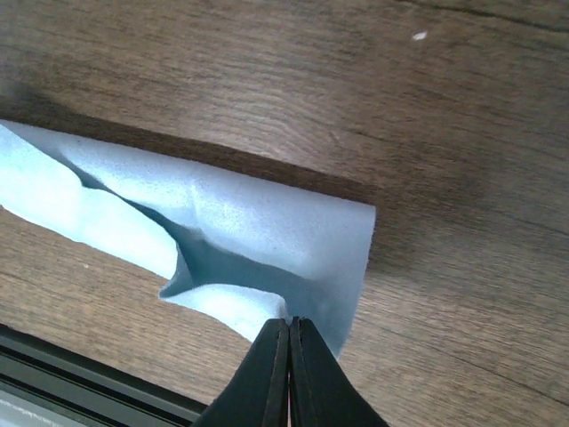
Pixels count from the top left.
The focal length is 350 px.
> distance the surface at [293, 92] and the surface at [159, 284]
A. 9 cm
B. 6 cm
A
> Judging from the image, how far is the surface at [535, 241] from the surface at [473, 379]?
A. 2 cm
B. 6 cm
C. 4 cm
B
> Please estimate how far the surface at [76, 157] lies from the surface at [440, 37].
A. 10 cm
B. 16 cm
A
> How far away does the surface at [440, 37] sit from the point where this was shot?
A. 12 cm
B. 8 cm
B
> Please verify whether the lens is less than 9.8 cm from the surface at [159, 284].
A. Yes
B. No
B
